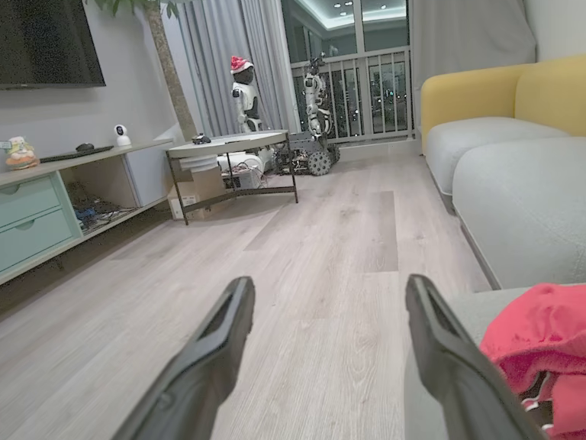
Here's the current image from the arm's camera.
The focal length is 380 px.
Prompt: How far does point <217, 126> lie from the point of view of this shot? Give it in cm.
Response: 388 cm

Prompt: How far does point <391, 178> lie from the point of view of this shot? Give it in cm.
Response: 275 cm

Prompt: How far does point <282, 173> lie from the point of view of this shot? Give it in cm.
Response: 355 cm

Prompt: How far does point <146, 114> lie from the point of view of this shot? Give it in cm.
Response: 301 cm

